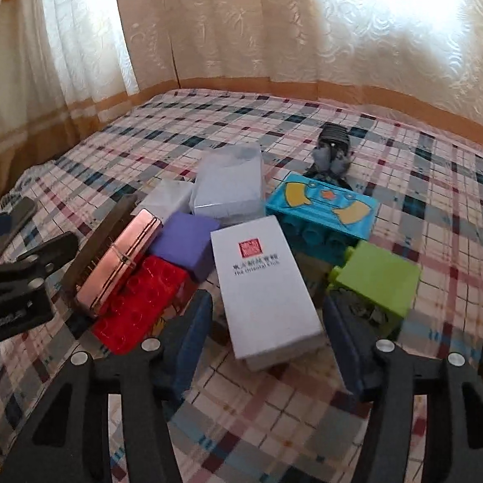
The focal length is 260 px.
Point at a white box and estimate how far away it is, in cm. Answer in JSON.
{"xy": [273, 320], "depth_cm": 10.7}
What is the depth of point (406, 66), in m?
0.27
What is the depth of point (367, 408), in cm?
9.5
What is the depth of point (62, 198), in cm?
23.8
